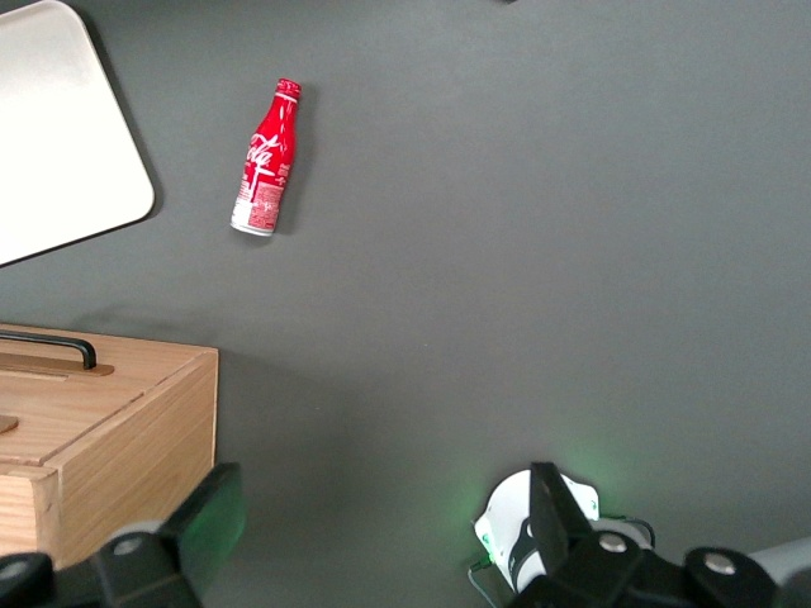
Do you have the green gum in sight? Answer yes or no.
no
Could you tell me the width of the bottle, in inches? A rough figure will do. Reply in plain English.
Edge to edge, the bottle spans 2 inches.
Find any tray and give the pixel.
(50,139)
